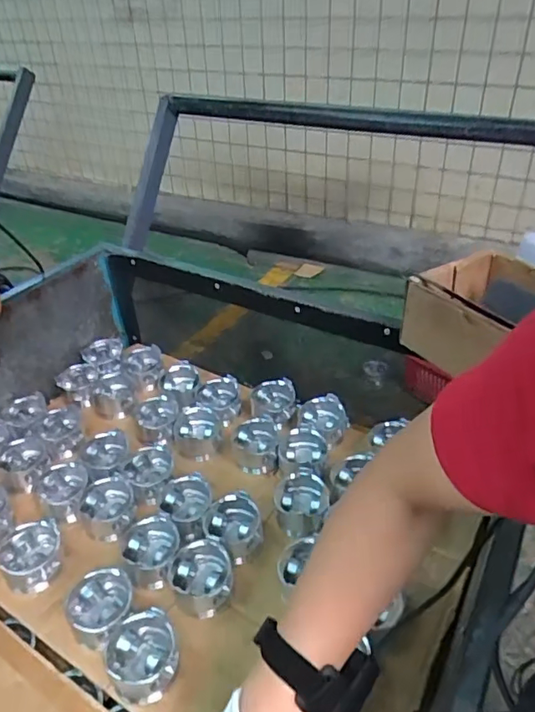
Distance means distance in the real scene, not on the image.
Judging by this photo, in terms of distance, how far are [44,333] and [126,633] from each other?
512 millimetres

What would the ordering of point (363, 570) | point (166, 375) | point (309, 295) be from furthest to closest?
point (309, 295)
point (166, 375)
point (363, 570)

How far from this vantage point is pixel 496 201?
2.06 m

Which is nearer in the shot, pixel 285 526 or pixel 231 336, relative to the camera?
pixel 285 526

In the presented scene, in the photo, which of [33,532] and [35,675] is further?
[33,532]

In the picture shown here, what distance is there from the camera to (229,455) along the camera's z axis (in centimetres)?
81.7

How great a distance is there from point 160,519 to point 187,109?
71.2 cm

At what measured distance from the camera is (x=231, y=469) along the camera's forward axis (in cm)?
80.8

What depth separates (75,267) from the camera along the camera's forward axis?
902 millimetres

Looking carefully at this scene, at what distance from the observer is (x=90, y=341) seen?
981mm

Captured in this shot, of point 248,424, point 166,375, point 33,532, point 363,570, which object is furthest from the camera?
point 166,375

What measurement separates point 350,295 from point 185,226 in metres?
1.08

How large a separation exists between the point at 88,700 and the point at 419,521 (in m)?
0.41

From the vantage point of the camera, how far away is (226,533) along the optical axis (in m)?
0.69

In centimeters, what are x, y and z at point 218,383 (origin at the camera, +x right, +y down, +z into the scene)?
(-8.1, 4.5, 88.4)

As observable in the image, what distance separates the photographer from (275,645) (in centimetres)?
40.1

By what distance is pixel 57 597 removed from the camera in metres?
0.64

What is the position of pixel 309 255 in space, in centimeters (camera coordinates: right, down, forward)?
(18.4, -44.0, 233.6)

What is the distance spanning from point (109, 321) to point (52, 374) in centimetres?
15.7

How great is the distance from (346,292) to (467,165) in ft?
2.47

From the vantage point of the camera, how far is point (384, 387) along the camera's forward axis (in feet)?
5.30

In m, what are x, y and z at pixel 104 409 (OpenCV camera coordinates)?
(-0.269, 0.088, 0.883)
